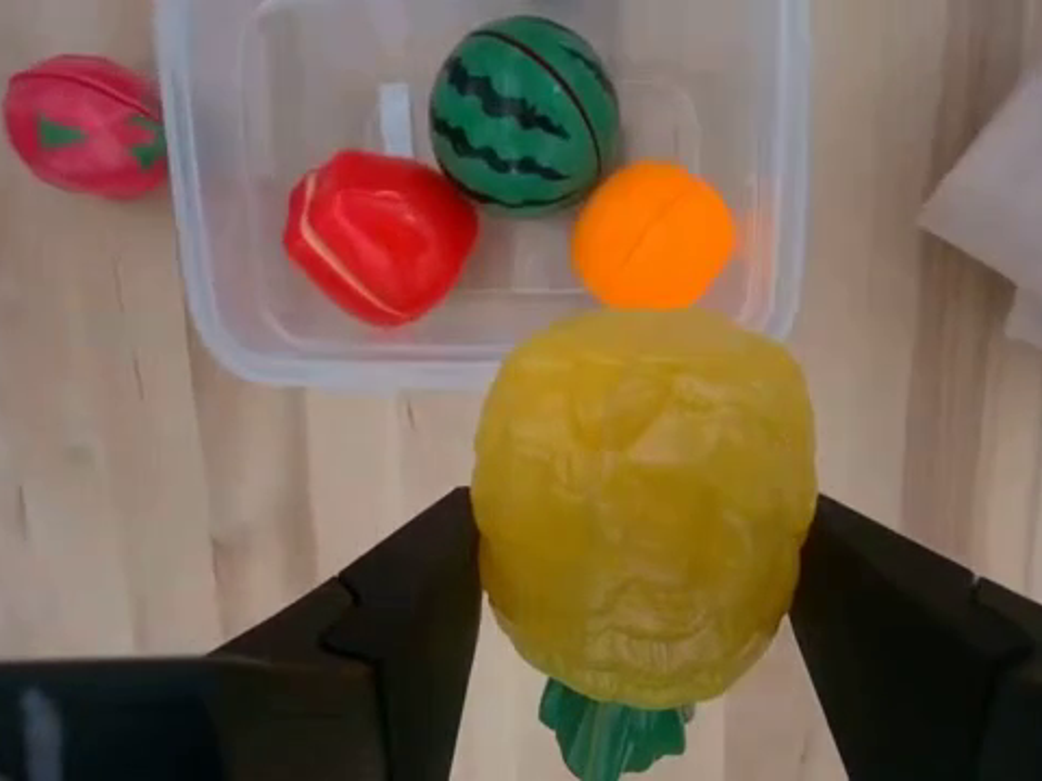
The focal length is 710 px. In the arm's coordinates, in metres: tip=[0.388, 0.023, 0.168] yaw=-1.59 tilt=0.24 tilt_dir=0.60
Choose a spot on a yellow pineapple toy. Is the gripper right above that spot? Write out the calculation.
Yellow pineapple toy: at (645, 506)
Spot straight below the gripper: (645, 516)
Error right in the picture ~ 0.001 m
Error up in the picture ~ 0.010 m
Picture right, in the arm's axes = (cos(yaw), sin(yaw)) = (cos(-1.59), sin(-1.59)) = (-0.019, -1.000)
Picture up, in the arm's axes = (-sin(yaw), cos(yaw)) = (1.000, -0.019)
Move = error right * picture right + error up * picture up = 0.001 * (-0.019, -1.000) + 0.010 * (1.000, -0.019) = (0.010, -0.001) m
Target = tip + move = (0.388, 0.023) + (0.010, -0.001) = (0.398, 0.022) m
Length of the move = sqrt(0.010**2 + (-0.001)**2) = 0.010 m
Lined up (within 0.02 m)? 0.010 < 0.02, so yes
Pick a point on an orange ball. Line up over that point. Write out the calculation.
Orange ball: at (652, 235)
Spot straight below the gripper: (645, 516)
Error right in the picture ~ -0.004 m
Error up in the picture ~ 0.050 m
Picture right, in the arm's axes = (cos(yaw), sin(yaw)) = (cos(-1.59), sin(-1.59)) = (-0.019, -1.000)
Picture up, in the arm's axes = (-sin(yaw), cos(yaw)) = (1.000, -0.019)
Move = error right * picture right + error up * picture up = -0.004 * (-0.019, -1.000) + 0.050 * (1.000, -0.019) = (0.050, 0.003) m
Target = tip + move = (0.388, 0.023) + (0.050, 0.003) = (0.438, 0.026) m
Length of the move = sqrt(0.050**2 + 0.003**2) = 0.050 m
Lined up before moving (within 0.02 m)? 0.050 >= 0.02, so no
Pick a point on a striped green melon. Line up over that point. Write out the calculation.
Striped green melon: at (522, 113)
Spot straight below the gripper: (645, 516)
Error right in the picture ~ -0.041 m
Error up in the picture ~ 0.082 m
Picture right, in the arm's axes = (cos(yaw), sin(yaw)) = (cos(-1.59), sin(-1.59)) = (-0.019, -1.000)
Picture up, in the arm's axes = (-sin(yaw), cos(yaw)) = (1.000, -0.019)
Move = error right * picture right + error up * picture up = -0.041 * (-0.019, -1.000) + 0.082 * (1.000, -0.019) = (0.083, 0.039) m
Target = tip + move = (0.388, 0.023) + (0.083, 0.039) = (0.471, 0.062) m
Length of the move = sqrt(0.083**2 + 0.039**2) = 0.092 m
Lined up before moving (within 0.02 m)? 0.092 >= 0.02, so no
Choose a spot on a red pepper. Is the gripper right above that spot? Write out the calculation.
Red pepper: at (378, 235)
Spot straight below the gripper: (645, 516)
Error right in the picture ~ -0.089 m
Error up in the picture ~ 0.049 m
Picture right, in the arm's axes = (cos(yaw), sin(yaw)) = (cos(-1.59), sin(-1.59)) = (-0.019, -1.000)
Picture up, in the arm's axes = (-sin(yaw), cos(yaw)) = (1.000, -0.019)
Move = error right * picture right + error up * picture up = -0.089 * (-0.019, -1.000) + 0.049 * (1.000, -0.019) = (0.051, 0.088) m
Target = tip + move = (0.388, 0.023) + (0.051, 0.088) = (0.439, 0.111) m
Length of the move = sqrt(0.051**2 + 0.088**2) = 0.102 m
Lined up (within 0.02 m)? 0.102 >= 0.02, so no
